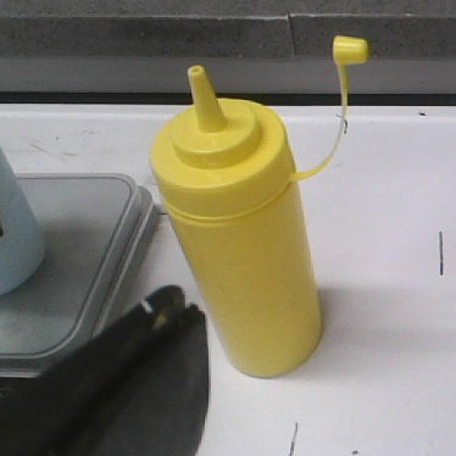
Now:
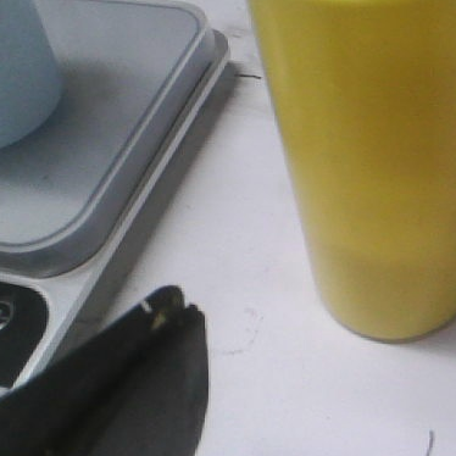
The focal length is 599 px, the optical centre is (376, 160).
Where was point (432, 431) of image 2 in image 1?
[296, 422]
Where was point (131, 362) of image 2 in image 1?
on the gripper
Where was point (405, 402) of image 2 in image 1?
[281, 410]
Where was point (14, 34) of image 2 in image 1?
[23, 225]
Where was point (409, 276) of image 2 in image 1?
[274, 336]
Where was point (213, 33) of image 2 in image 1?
[140, 189]
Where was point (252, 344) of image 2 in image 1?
hidden
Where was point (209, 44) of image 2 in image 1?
[138, 199]
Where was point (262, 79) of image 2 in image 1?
hidden
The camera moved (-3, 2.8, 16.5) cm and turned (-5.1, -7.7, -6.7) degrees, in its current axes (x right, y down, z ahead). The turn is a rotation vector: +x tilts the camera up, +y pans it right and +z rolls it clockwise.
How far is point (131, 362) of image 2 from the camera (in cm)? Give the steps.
Same point in image 1: it moves with the camera, so can't triangulate
Estimated depth ≈ 8.7 cm
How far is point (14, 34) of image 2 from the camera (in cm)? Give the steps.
Same point in image 1: (23, 225)
Lens distortion: small
Corrected for the turn = (23, 225) rotated by (5.1, 7.7, 6.7) degrees = (123, 135)
Shift in x = 123 − 14 = 109 px
Pixels from centre = 123 − 376 = -253 px
Depth = (focal length × move right − pixels from centre × move ahead) ÷ shift = (599 × (-3) − (-253) × 16.5) ÷ 109 = (-1797 − (-4174.5)) ÷ 109 = 2377.5 ÷ 109 = 21.8 cm
